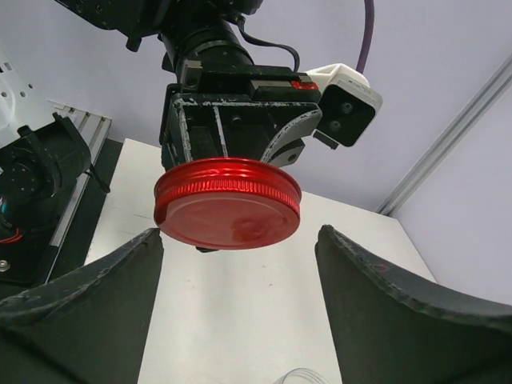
| the red lid z-depth | 12 centimetres |
